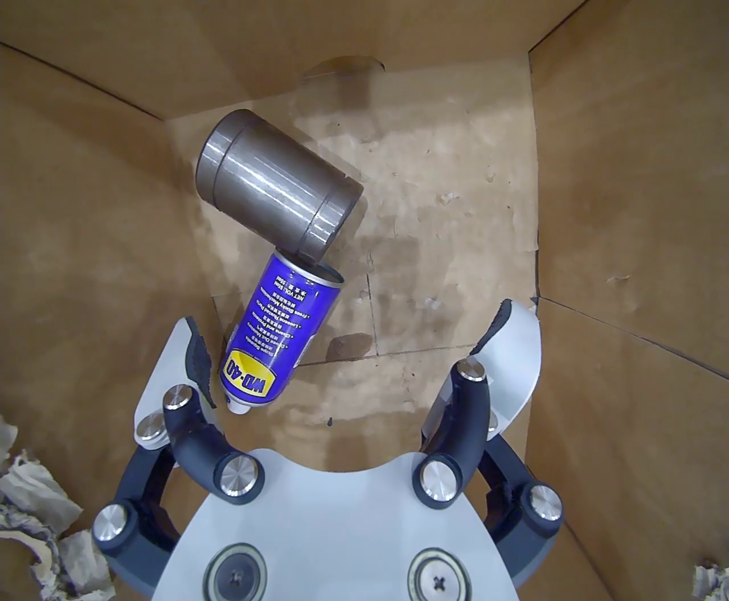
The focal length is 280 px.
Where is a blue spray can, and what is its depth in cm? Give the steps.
Location: (278, 337)
Edges: (241, 319), (305, 351)
Size in pixels = √((305 − 241)² + (351 − 319)²) = 72 px
Physical size ≈ 3.9 cm
Depth = focal length × physical size ÷ size in pixels = 280 × 3.9 ÷ 72 = 15.2 cm
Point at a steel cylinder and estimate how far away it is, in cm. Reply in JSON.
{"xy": [278, 188], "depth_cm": 12.1}
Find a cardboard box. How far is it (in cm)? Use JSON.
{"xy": [627, 200], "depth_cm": 10.6}
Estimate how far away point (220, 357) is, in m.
0.193
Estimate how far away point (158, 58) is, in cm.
10.5
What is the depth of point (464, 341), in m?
0.188
